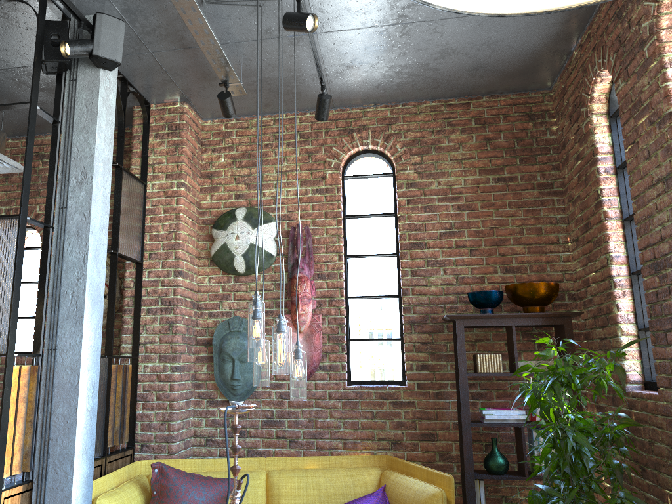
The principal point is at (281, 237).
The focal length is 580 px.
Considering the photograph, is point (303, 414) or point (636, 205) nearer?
point (636, 205)

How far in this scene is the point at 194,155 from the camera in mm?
4515

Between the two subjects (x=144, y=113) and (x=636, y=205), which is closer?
(x=636, y=205)

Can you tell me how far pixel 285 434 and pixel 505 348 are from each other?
163cm

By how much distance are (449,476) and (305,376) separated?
1.21 meters

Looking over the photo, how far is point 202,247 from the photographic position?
177 inches

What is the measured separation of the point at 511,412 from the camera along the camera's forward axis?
356cm

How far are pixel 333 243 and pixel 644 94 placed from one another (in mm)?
2177

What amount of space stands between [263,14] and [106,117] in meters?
1.07

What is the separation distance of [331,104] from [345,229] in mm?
973

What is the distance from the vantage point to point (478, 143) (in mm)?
4246

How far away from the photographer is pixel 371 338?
419 cm

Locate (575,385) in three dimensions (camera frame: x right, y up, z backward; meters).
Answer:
(1.31, -0.66, -2.56)

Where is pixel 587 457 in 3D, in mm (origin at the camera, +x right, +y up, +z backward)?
(1341, -961, -2525)

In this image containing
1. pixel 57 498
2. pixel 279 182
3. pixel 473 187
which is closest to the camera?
pixel 57 498

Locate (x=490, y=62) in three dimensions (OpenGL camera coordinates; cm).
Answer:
(139, 116, -385)

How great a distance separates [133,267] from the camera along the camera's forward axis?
4.18 meters

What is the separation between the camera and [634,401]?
3.01 m

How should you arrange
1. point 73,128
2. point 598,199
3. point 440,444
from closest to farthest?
point 73,128 → point 598,199 → point 440,444

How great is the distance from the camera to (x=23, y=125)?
4800 mm

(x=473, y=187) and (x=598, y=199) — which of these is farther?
(x=473, y=187)

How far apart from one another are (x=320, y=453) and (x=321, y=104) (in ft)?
7.77

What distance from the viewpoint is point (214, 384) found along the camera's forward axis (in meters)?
4.24
